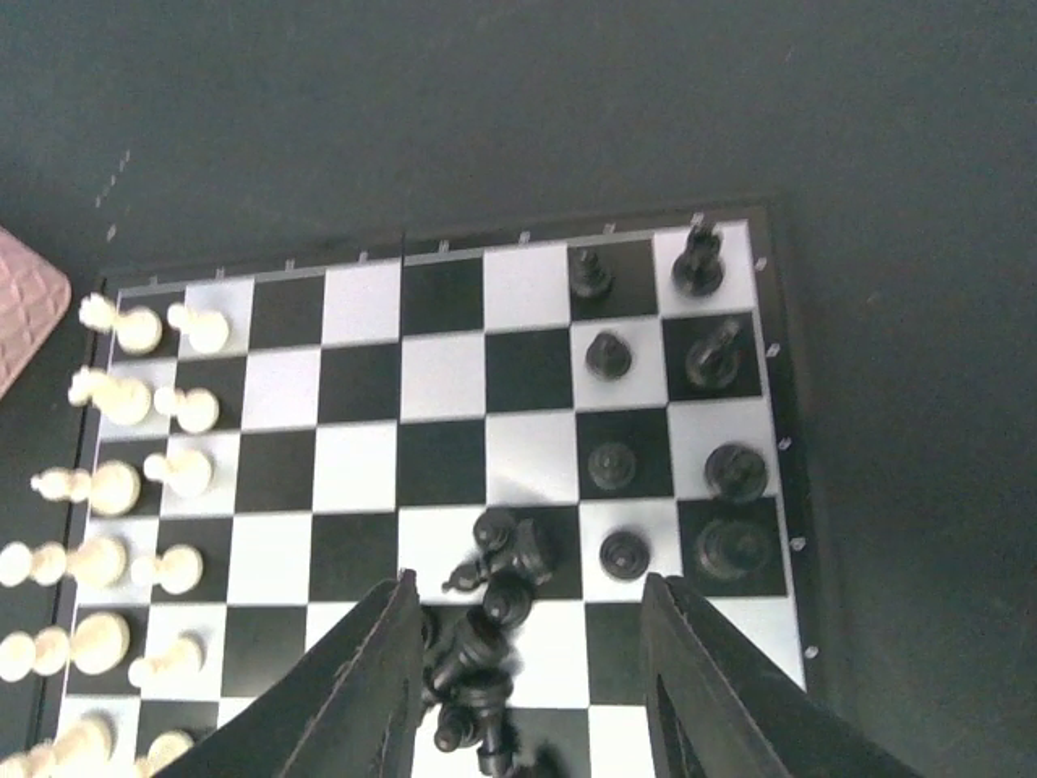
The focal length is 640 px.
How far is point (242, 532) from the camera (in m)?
0.231
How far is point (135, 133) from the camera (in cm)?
31.2
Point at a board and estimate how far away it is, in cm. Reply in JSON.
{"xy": [401, 381], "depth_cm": 23.5}
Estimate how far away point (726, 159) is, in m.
0.249
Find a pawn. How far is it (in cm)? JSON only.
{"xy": [179, 571], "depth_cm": 22.5}
